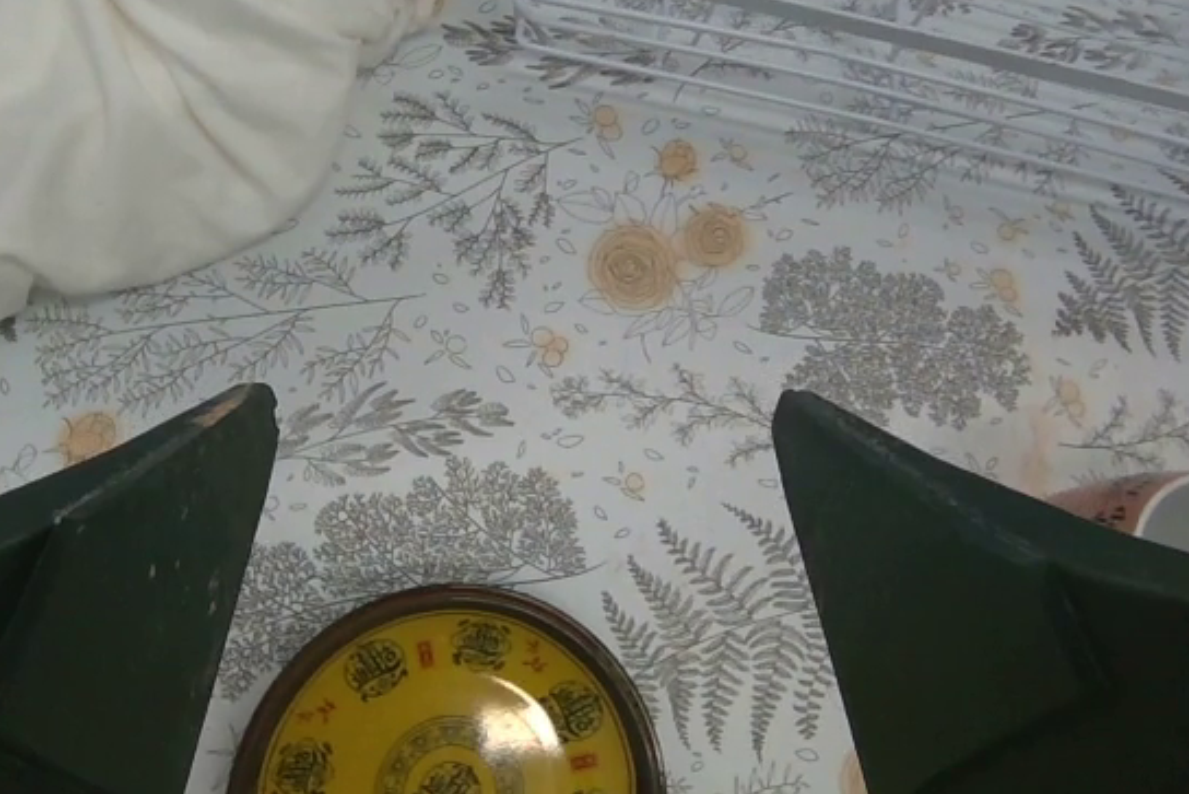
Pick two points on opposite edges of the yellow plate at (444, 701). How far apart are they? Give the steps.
Actual size ~ 13.9 cm
Edges: (261, 704), (641, 704)
Size in pixels = 641 - 261 = 380 px
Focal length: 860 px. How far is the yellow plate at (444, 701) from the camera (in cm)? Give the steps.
Distance = focal length * actual size / size in pixels = 860 * 13.9 / 380 = 31.5 cm
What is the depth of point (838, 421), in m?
0.125
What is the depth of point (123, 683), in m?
0.096
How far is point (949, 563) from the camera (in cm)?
8.9
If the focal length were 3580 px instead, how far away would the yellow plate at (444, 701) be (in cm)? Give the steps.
Distance = focal length * actual size / size in pixels = 3580 * 13.9 / 380 = 131.0 cm
